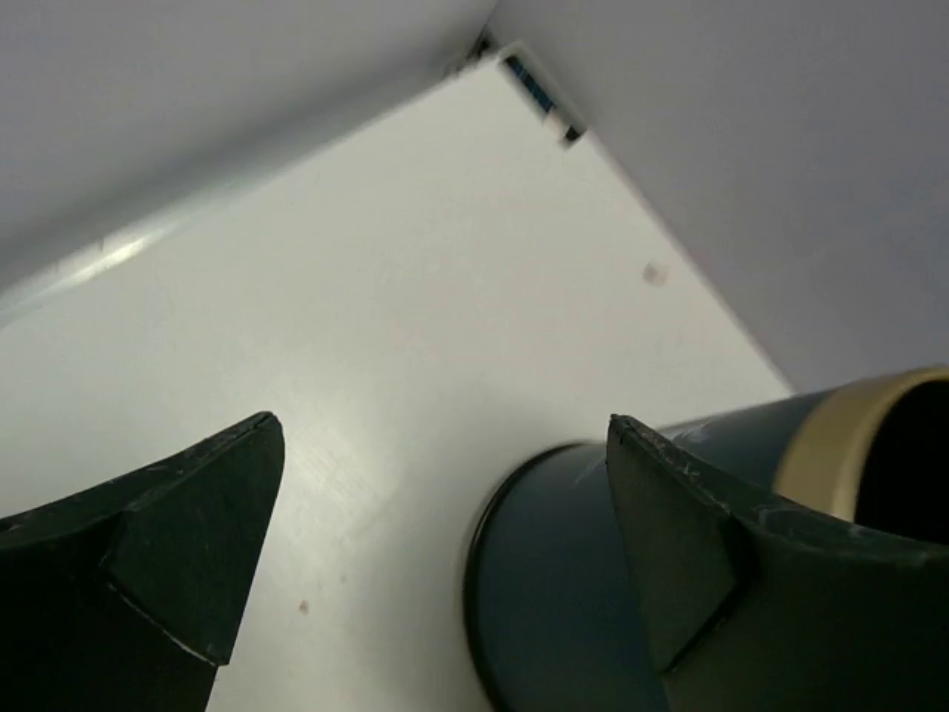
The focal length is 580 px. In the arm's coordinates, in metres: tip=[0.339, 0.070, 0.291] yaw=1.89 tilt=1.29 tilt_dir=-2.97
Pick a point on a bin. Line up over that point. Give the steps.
Bin: pixel (565, 592)
Where the gripper would land: (265, 523)
Error right in the image: about 0.136 m
Error up in the image: about -0.041 m
Image right, in the arm's axes = (cos(yaw), sin(yaw)) = (cos(1.89), sin(1.89)) = (-0.314, 0.949)
Image up, in the arm's axes = (-sin(yaw), cos(yaw)) = (-0.949, -0.314)
Move = error right * image right + error up * image up = 0.136 * (-0.314, 0.949) + (-0.041) * (-0.949, -0.314) = (-0.004, 0.142) m
New position = tip + move = (0.339, 0.070) + (-0.004, 0.142) = (0.335, 0.212) m
Distance to move = sqrt((-0.004)^2 + 0.142^2) = 0.142 m
Lined up to begin with (within 0.02 m)? 0.142 >= 0.02, so no
